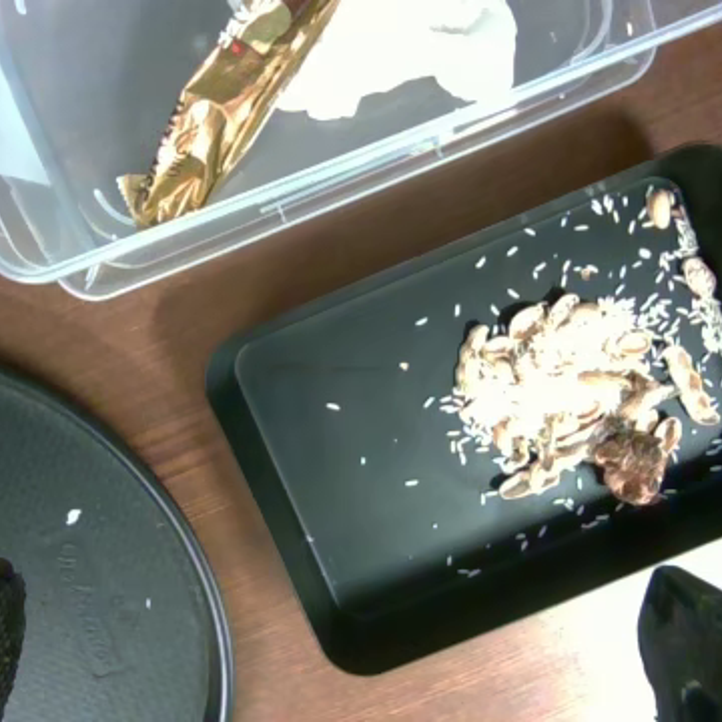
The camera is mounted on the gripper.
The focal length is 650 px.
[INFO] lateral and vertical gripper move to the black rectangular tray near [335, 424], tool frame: Right by 3 millimeters / down by 105 millimeters
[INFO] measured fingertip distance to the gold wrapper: 245 millimeters
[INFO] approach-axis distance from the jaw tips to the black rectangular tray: 230 millimeters
